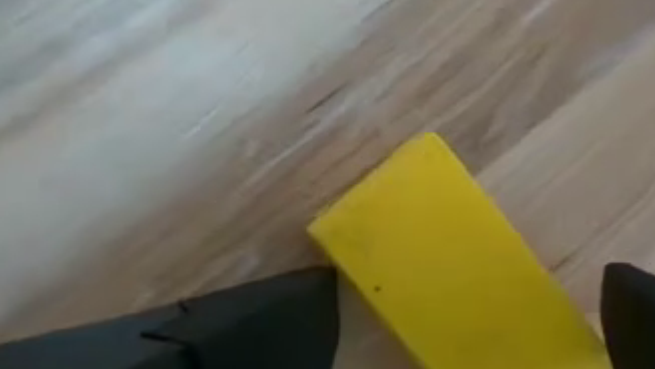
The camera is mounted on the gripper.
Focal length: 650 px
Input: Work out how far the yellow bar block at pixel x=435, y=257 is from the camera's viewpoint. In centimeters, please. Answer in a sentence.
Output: From the viewpoint of this photo, the yellow bar block is 9.8 cm away.
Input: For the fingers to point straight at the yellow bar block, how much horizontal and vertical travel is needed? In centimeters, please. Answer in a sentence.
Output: To center the yellow bar block on the tool axis, the gripper moves 0.5 cm to the left and 1.1 cm up.
